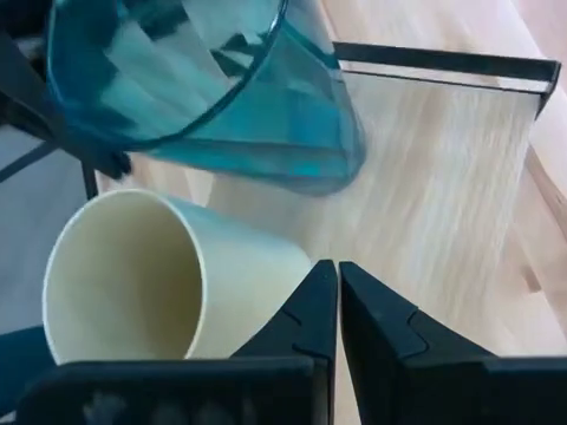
Query: Can you tell how far the spot at pixel (30, 109) is from the camera? Answer in a sentence.
Result: It's 18.5 centimeters away.
Query: Depth comparison between the spot at pixel (502, 354) and the spot at pixel (56, 231): which is farther? Tell me briefly.
Result: Looks like the spot at pixel (56, 231).
Query: Estimate how far from the lens the spot at pixel (363, 387) is. Answer in a sentence.
Result: That's 8.2 centimeters.
Query: The spot at pixel (1, 240) is further than the spot at pixel (75, 74) by how much? Tell me briefly.
Result: Around 170.4 centimeters deeper.
Query: distance from camera to the spot at pixel (489, 263)? Answer in a sentence.
Result: The depth is 33.3 centimeters.
